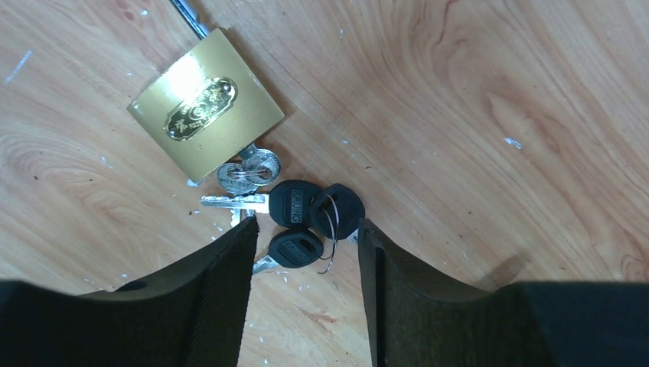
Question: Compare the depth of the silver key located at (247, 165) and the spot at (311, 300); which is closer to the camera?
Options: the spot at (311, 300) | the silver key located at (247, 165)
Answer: the silver key located at (247, 165)

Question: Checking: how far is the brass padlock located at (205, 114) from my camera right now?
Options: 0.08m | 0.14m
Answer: 0.14m

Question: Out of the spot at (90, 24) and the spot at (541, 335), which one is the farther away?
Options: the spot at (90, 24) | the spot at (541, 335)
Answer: the spot at (90, 24)

